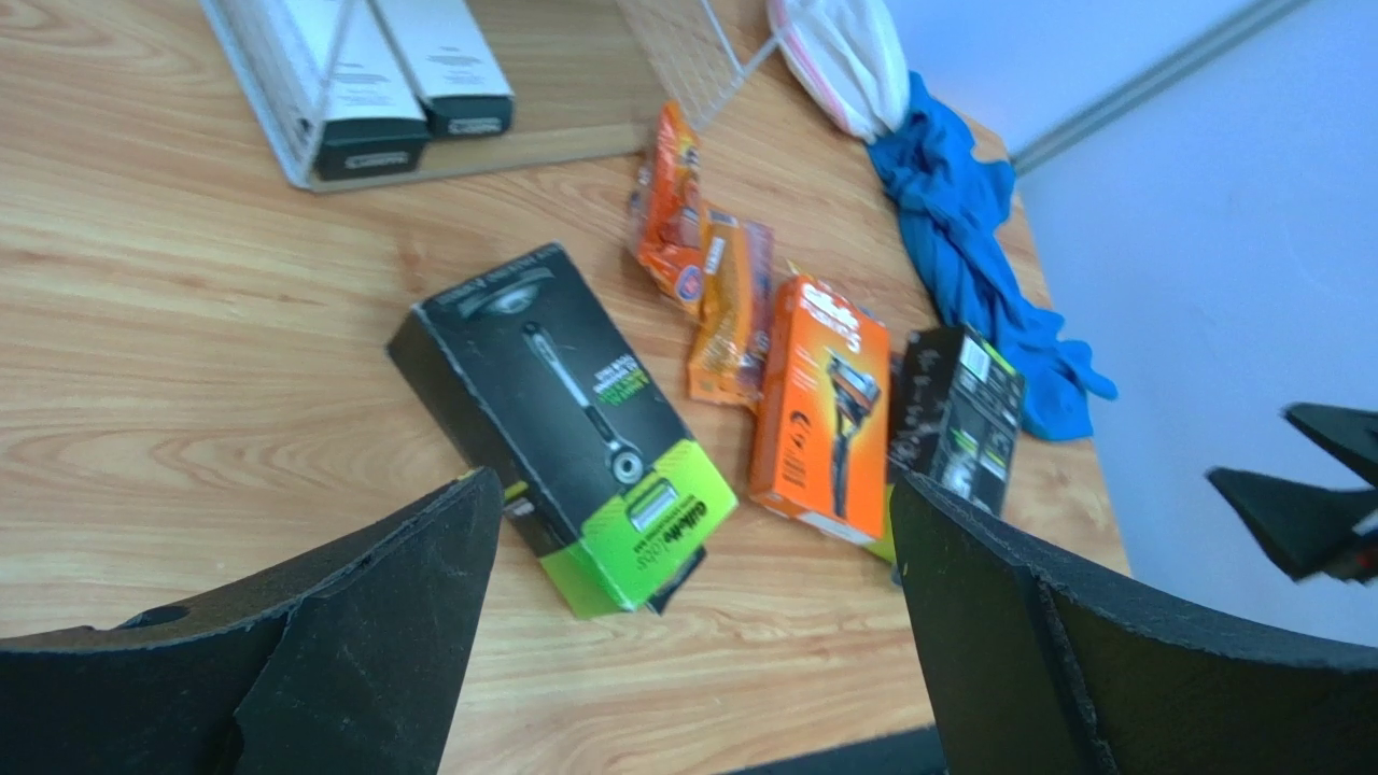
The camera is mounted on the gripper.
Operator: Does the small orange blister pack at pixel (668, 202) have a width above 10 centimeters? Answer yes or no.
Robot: no
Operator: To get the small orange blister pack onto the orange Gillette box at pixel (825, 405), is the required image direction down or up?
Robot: down
